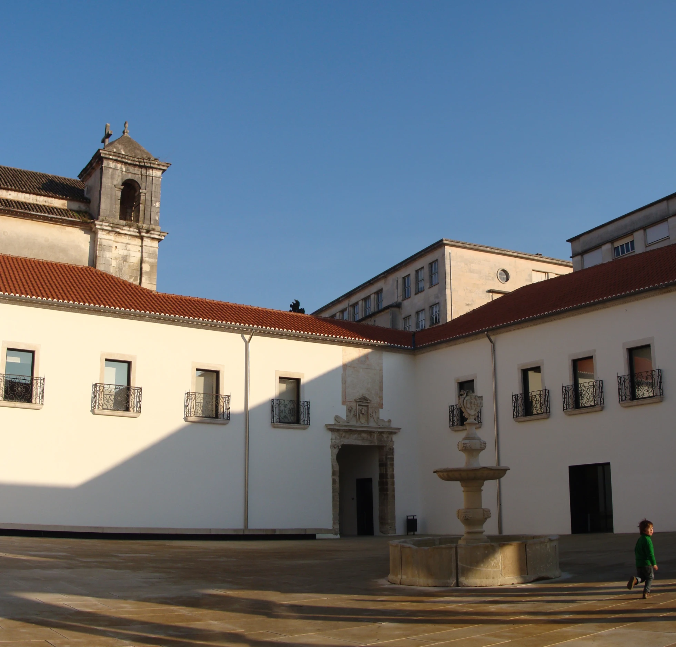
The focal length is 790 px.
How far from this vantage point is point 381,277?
52.4 m

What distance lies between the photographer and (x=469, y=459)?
12234 millimetres

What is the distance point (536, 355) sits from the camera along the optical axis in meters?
23.1

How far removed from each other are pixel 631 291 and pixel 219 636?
1619 cm

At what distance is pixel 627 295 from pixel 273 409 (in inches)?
421

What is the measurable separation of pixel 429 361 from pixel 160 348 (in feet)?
30.5

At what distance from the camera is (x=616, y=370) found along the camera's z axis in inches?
821

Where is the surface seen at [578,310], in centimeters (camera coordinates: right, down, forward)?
(667, -35, 2202)

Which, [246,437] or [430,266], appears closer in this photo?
[246,437]

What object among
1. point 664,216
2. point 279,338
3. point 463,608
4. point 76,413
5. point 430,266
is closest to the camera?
point 463,608

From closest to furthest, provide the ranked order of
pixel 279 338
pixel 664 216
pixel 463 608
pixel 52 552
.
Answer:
pixel 463 608 → pixel 52 552 → pixel 279 338 → pixel 664 216

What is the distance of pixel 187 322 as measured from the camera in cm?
2314

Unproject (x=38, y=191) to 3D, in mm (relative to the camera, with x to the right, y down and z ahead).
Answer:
(-10829, -4767, 28656)

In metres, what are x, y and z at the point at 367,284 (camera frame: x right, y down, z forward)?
(2.03, -2.65, 53.59)

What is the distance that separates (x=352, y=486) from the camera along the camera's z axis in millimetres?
27828

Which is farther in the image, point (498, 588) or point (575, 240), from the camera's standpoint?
point (575, 240)

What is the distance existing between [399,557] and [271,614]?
9.96 ft

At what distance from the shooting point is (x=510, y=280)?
152 ft

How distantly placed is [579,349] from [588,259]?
19.6m

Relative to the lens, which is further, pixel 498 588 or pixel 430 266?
pixel 430 266

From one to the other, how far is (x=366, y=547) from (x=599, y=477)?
6.52 m

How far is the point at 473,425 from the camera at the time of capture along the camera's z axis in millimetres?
12617

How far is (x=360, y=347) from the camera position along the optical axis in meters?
26.3
